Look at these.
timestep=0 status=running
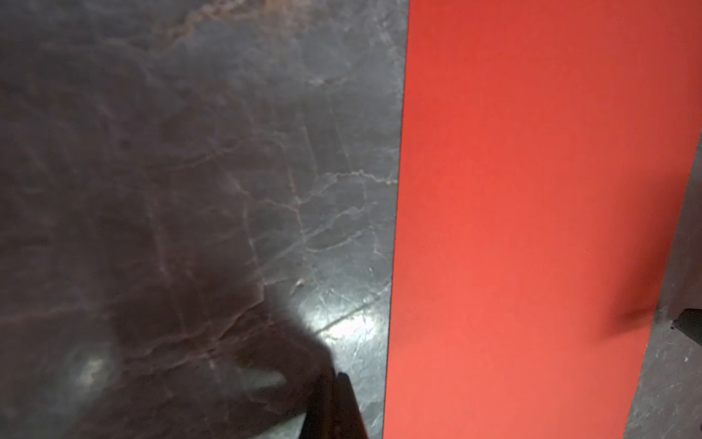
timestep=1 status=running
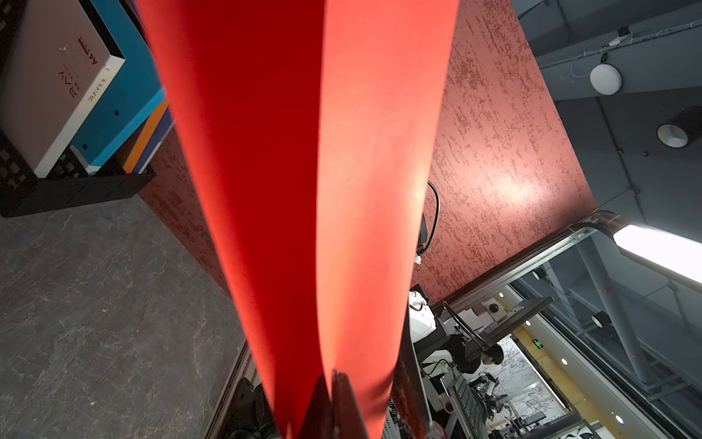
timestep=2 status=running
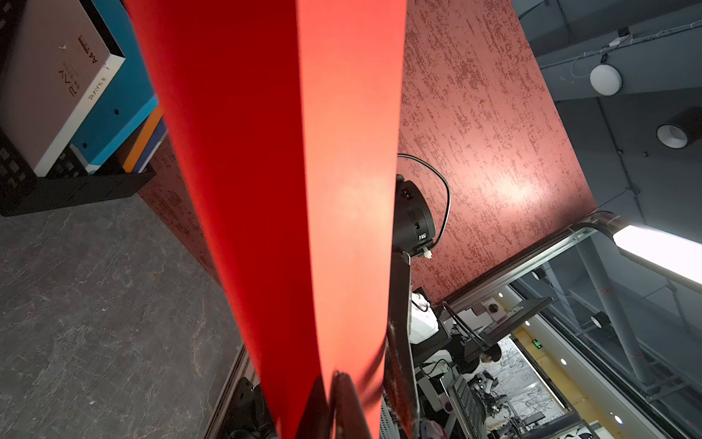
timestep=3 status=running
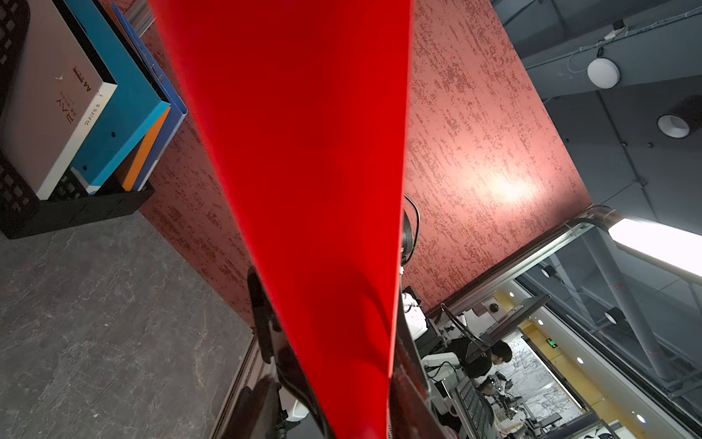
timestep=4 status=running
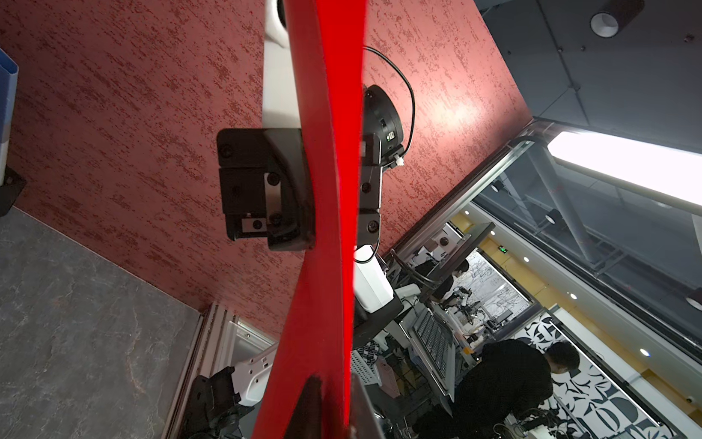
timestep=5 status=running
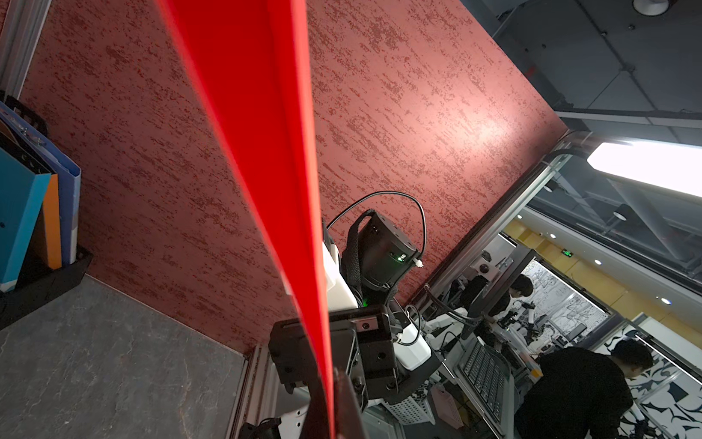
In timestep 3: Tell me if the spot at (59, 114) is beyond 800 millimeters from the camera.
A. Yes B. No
B.
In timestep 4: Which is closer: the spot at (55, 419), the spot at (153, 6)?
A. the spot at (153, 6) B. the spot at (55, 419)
B.
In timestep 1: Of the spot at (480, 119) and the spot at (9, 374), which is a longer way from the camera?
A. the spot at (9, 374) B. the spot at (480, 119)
B.
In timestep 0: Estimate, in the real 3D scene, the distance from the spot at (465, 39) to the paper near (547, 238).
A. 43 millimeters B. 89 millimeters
B.
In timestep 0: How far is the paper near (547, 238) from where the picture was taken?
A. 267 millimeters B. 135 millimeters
B.
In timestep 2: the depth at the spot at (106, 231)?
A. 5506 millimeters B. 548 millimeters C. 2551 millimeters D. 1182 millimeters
B.
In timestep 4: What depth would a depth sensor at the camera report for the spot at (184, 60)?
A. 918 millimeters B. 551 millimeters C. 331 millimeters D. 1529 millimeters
B.
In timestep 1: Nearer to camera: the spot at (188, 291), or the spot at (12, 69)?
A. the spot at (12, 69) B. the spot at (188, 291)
A.
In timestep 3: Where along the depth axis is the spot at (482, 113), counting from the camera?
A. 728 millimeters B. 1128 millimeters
A.
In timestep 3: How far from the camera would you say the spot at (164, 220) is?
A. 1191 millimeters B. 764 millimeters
B.
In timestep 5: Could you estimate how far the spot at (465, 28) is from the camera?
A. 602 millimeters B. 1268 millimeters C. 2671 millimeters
A.
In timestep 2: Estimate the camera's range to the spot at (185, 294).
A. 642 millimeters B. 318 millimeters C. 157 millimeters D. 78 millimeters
A.
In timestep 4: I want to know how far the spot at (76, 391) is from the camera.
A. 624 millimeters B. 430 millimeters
B.
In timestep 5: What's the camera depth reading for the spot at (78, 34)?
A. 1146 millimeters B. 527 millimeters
B.
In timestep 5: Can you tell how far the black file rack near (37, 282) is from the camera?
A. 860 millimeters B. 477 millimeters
B.
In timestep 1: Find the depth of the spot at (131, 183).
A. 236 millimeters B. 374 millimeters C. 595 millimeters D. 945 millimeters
C.
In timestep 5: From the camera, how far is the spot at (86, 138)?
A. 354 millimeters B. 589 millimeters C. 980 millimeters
B.
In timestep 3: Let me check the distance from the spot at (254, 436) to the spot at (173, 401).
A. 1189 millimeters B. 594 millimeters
B.
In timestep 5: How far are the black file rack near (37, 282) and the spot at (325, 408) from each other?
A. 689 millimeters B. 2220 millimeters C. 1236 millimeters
A.
